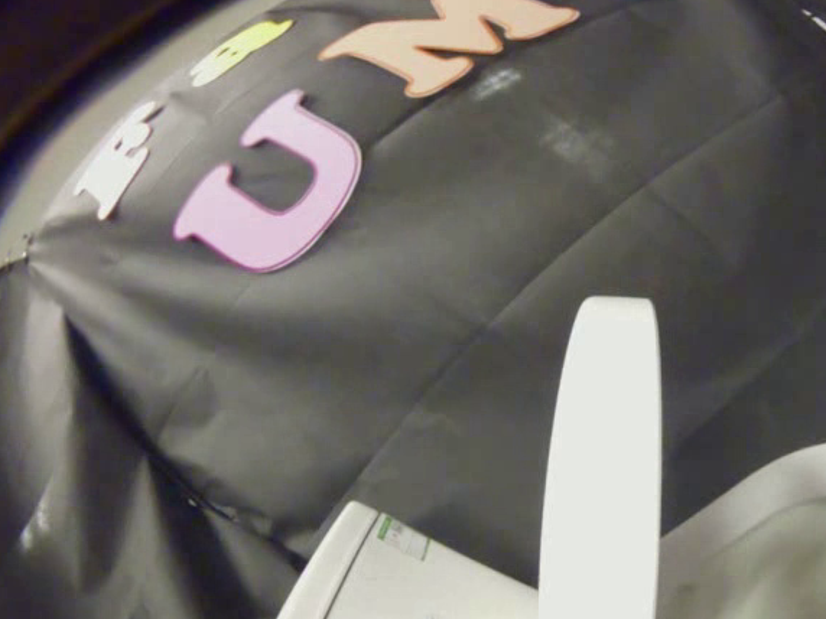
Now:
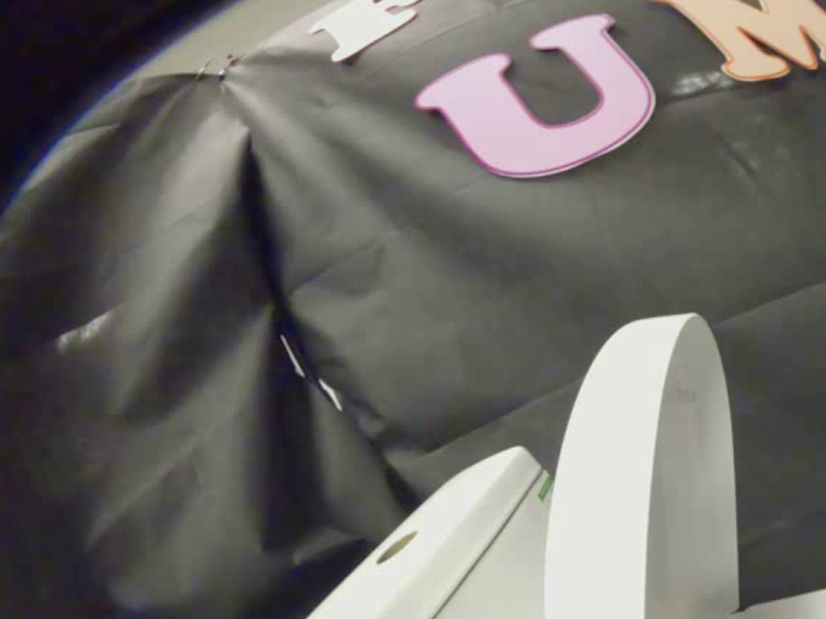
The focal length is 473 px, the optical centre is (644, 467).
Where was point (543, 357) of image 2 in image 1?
[364, 410]
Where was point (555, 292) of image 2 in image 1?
[346, 351]
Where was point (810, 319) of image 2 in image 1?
[578, 281]
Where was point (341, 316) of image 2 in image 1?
[201, 444]
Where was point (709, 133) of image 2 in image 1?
[421, 154]
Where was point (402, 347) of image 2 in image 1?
[257, 446]
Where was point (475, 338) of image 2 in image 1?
[306, 416]
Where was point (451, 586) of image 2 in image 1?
out of view
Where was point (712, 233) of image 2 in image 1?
[451, 243]
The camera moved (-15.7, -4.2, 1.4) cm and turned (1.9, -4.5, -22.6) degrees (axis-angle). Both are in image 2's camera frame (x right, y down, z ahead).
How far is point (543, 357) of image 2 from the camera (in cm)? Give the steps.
In image 1: (364, 410)
Lens distortion: too large to triangulate
Estimated depth ≈ 61.4 cm
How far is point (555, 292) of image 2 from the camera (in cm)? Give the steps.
In image 1: (346, 351)
Lens distortion: too large to triangulate
Estimated depth ≈ 57.6 cm
